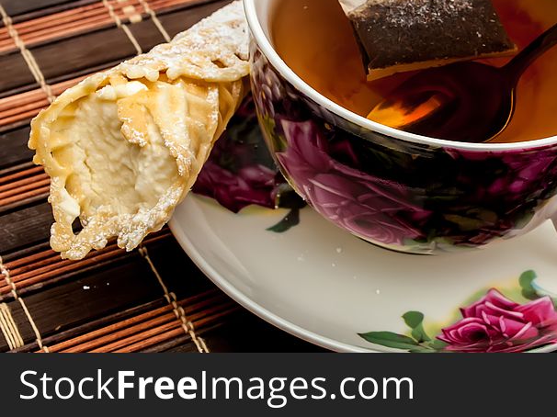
depth of the pastry
Use inches. Roughly is fine.
Answer:
13
If I'm looking through this camera, how far away is the metal spoon in inches? Roughly is fine.
Answer:
15
The floral teacup @ [442, 170] is how far from the saucer @ [434, 287] in inches? Roughly is fine.
Answer:
2
